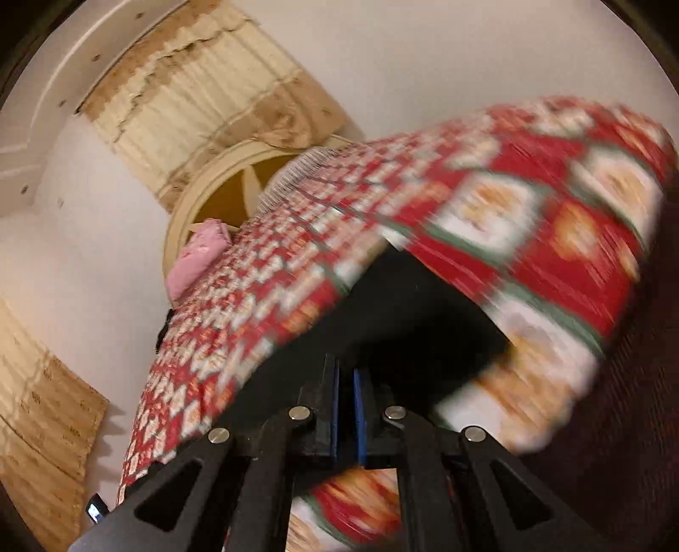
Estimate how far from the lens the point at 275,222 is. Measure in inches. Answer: roughly 40.5 in
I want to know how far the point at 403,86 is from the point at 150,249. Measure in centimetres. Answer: roughly 234.6 cm
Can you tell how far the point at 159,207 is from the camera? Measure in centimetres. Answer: roughly 160.2 cm
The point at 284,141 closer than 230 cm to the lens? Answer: yes
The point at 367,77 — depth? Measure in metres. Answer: roughly 1.464 m
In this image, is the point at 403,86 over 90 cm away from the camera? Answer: yes
